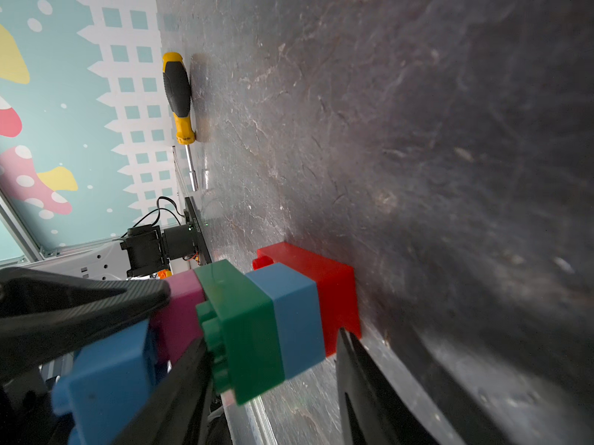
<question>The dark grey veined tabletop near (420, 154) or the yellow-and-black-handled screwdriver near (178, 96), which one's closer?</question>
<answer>The dark grey veined tabletop.</answer>
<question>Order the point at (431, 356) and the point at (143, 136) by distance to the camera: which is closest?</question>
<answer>The point at (431, 356).</answer>
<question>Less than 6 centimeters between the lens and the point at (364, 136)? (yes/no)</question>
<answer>No.</answer>
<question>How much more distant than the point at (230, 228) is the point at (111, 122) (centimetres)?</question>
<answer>Around 29.3 centimeters.</answer>
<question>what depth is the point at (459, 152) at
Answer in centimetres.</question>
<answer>Around 6.6 centimeters.</answer>
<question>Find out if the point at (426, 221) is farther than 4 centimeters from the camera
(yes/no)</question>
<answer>Yes.</answer>
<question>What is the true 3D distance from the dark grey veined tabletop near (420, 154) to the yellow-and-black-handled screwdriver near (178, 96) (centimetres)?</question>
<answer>Around 32.7 centimeters.</answer>
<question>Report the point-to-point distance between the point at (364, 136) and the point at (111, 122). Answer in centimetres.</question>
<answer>Around 70.9 centimeters.</answer>
